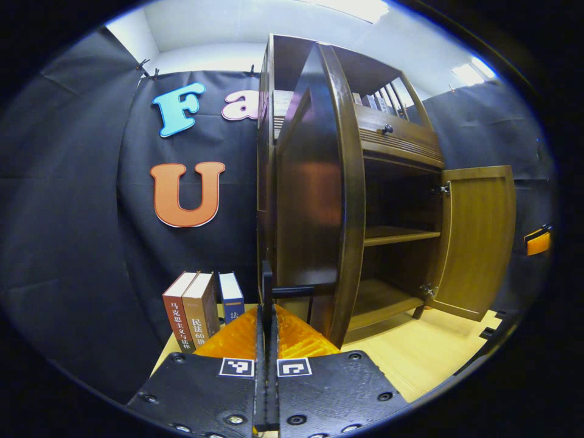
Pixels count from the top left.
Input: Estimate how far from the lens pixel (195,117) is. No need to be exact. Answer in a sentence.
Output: Its depth is about 659 millimeters.
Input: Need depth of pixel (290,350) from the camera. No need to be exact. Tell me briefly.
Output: About 80 millimeters from the camera.
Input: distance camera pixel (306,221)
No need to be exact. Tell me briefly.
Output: Around 214 millimeters.
